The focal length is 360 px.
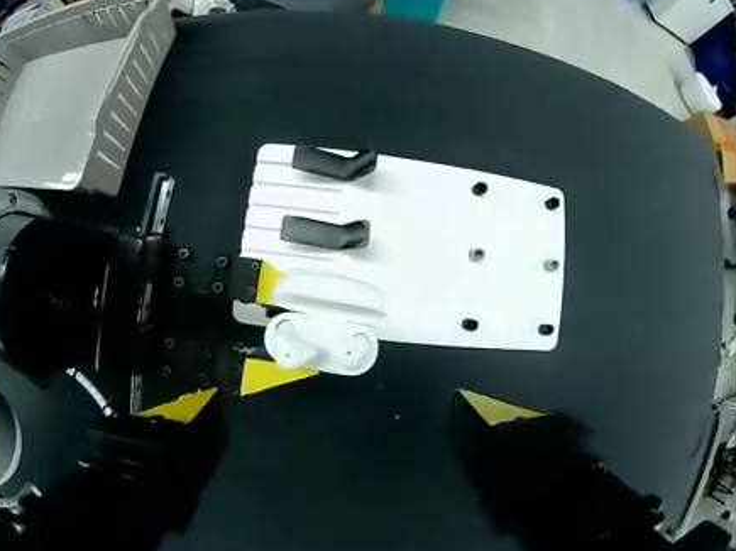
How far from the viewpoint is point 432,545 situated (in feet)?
0.969

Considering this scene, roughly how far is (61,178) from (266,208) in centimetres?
26.5

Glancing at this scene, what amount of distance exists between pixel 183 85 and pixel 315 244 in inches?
9.27

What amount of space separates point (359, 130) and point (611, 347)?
350 millimetres

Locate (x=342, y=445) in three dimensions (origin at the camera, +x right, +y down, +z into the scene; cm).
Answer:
(-2.1, 15.3, 29.4)

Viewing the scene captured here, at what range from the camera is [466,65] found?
0.328 meters

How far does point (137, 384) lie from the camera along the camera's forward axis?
0.155 meters

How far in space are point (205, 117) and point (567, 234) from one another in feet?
1.257

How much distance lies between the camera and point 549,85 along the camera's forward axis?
1.105 feet

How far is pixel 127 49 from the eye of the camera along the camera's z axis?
0.218m

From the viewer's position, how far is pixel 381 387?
0.300 meters

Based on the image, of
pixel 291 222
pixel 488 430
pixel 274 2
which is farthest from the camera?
pixel 274 2

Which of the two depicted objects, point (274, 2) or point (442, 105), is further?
point (274, 2)

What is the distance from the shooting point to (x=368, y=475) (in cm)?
29.5

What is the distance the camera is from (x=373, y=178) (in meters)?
0.302

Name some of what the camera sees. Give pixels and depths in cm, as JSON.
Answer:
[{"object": "black table", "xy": [638, 294], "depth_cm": 32.9}, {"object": "grey basket", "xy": [65, 92], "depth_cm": 28.9}]

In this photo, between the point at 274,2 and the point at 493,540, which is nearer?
the point at 493,540

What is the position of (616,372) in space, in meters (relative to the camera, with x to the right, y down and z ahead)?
(0.282, 0.111, 0.321)
